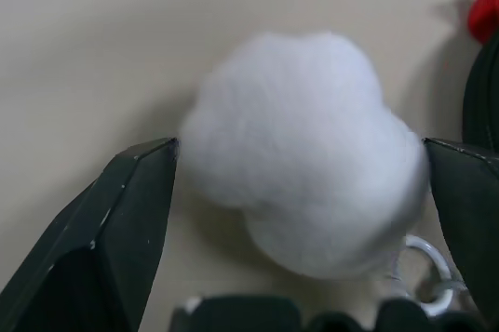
Give your best guess for how wide the white pompom is. Answer in a sentence.

A gripper closing on the white pompom needs an opening of about 6.0 centimetres.

What's the range from the camera to the white pompom? Answer in a sentence.

From where the picture was taken, the white pompom is about 7.9 centimetres away.

